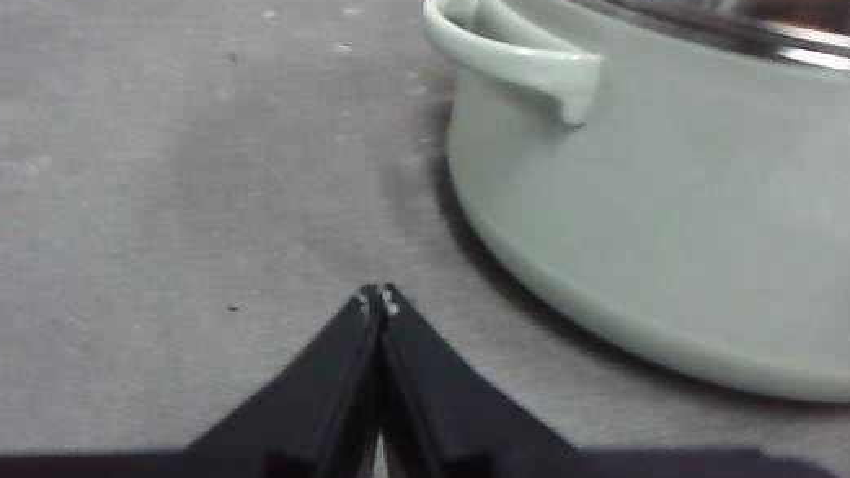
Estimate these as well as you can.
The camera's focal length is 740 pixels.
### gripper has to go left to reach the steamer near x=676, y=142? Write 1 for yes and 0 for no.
0

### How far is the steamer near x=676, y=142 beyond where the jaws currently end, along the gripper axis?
9.5 centimeters

